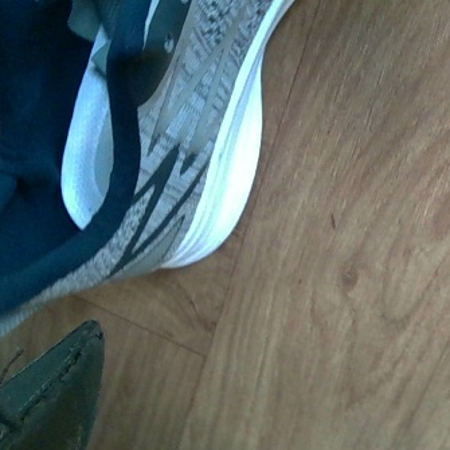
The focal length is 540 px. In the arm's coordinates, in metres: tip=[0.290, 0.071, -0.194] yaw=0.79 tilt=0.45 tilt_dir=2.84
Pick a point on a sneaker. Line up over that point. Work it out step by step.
Sneaker: pixel (155, 93)
Where the gripper would land: (368, 232)
Gap right in the image ≈ -0.056 m
Gap up in the image ≈ 0.051 m
Image right, in the arm's axes = (cos(yaw), sin(yaw)) = (cos(0.79), sin(0.79)) = (0.704, 0.710)
Image up, in the arm's axes = (-sin(yaw), cos(yaw)) = (-0.710, 0.704)
Move = gap right × image right + gap up × image up = -0.056 × (0.704, 0.710) + 0.051 × (-0.710, 0.704) = (-0.076, -0.004) m
Target = tip + move = (0.290, 0.071) + (-0.076, -0.004) = (0.214, 0.067) m
Length of the move = √((-0.076)² + (-0.004)²) = 0.076 m
Already lined up (within 0.02 m)? 0.076 ≥ 0.02, so no
